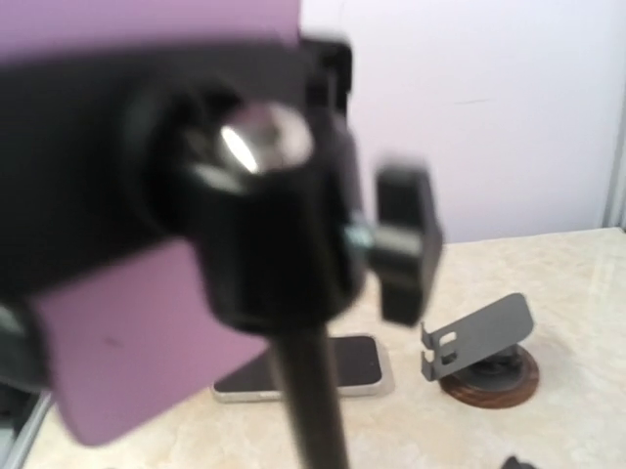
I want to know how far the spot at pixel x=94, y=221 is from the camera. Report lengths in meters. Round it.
About 0.08 m
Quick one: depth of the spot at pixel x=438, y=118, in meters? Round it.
About 0.62 m
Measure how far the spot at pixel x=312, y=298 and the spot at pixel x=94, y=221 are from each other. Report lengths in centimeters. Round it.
About 4 cm
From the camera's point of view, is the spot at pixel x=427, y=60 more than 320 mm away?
Yep
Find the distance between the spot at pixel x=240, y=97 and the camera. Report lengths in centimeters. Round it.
About 8 cm
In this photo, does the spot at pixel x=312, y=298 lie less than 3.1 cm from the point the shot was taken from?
Nope
